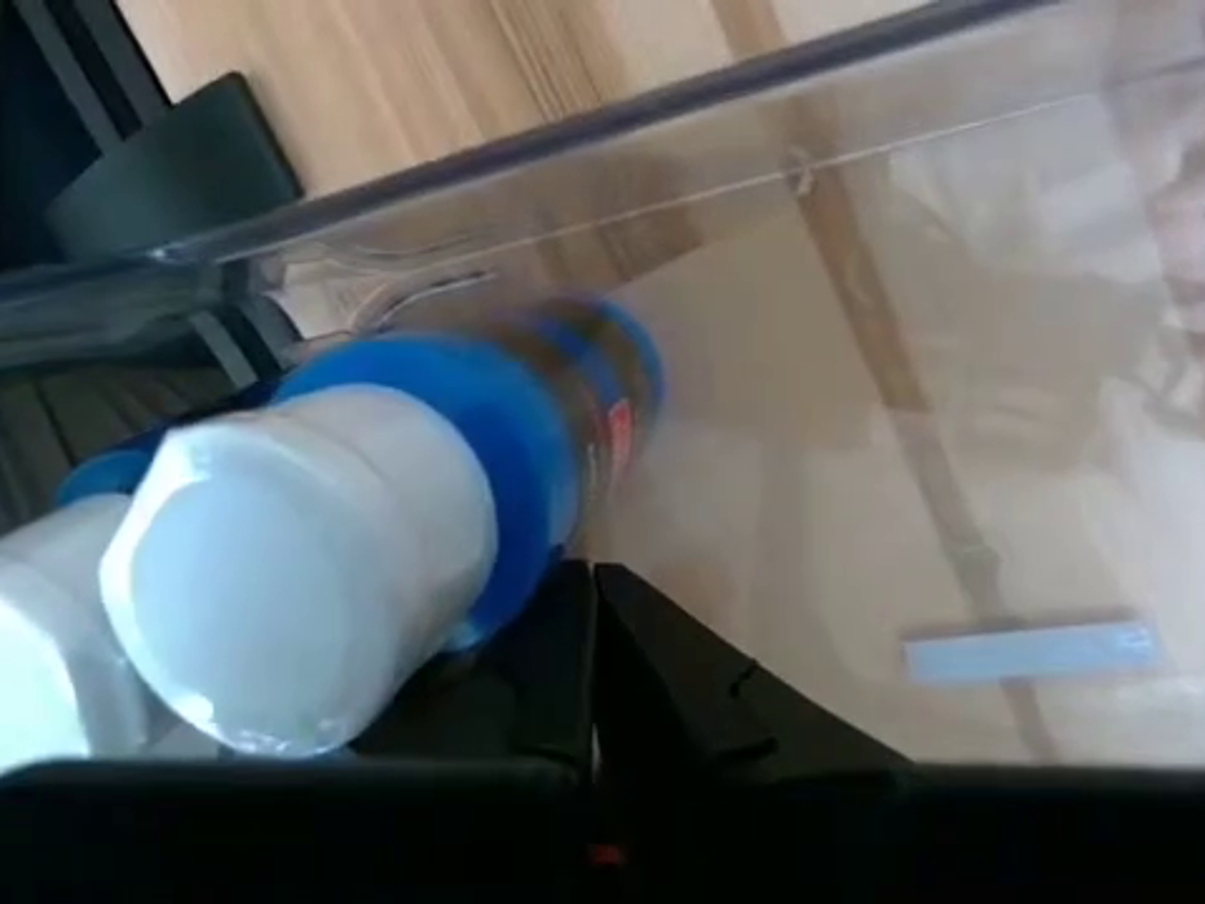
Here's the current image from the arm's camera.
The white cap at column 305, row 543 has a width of 2.8 cm.
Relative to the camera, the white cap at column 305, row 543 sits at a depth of 6.2 cm.
